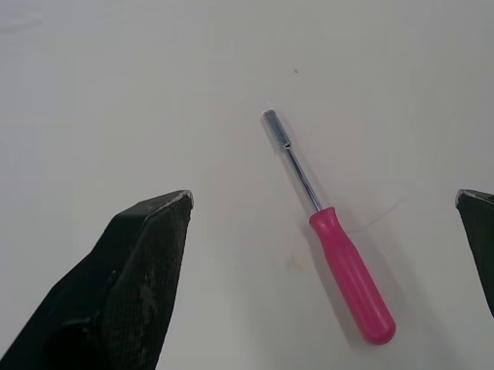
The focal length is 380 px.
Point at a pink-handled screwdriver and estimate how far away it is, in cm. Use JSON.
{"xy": [361, 295], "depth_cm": 22.6}
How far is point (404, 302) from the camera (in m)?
0.242
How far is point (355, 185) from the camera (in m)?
0.271
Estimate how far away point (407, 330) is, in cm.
23.5
